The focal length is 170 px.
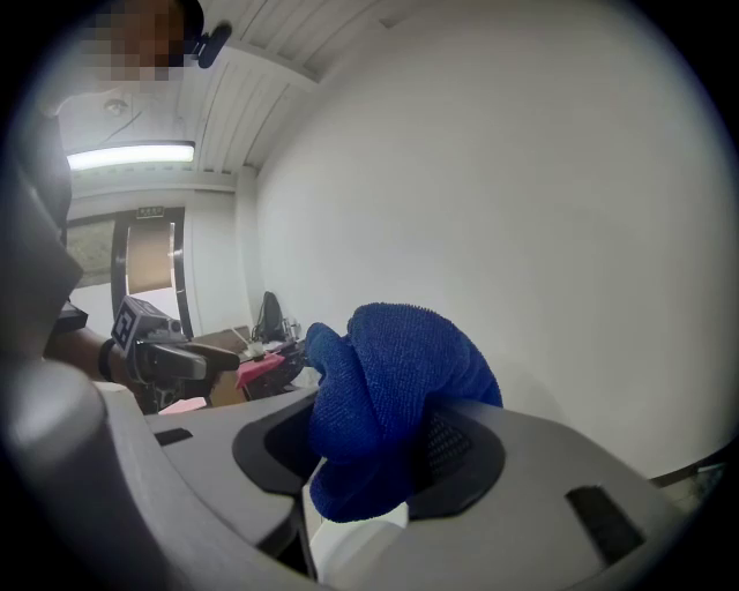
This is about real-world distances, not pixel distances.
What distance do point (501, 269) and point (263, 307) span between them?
158.9cm

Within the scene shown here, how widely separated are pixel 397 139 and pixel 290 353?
1.111 m

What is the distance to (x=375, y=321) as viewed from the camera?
92 mm

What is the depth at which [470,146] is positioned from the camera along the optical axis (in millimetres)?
409

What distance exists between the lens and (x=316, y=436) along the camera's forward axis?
0.067m

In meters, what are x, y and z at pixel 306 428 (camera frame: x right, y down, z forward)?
(-0.031, 0.065, 0.070)

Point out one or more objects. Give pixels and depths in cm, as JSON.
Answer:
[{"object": "blue cloth", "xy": [387, 405], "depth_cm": 7.1}]

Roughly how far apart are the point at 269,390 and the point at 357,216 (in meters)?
0.918

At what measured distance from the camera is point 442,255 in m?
0.527

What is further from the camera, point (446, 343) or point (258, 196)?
point (258, 196)

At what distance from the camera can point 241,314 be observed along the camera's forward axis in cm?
153.4

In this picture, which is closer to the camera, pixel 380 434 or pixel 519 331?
pixel 380 434

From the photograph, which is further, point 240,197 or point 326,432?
point 240,197

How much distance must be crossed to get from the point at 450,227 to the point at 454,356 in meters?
0.524

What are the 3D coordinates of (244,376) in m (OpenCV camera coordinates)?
(-0.564, 0.364, 0.637)

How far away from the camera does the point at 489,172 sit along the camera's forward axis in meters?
0.396

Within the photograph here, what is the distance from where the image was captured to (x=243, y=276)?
1.411m

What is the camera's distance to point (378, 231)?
2.199 feet
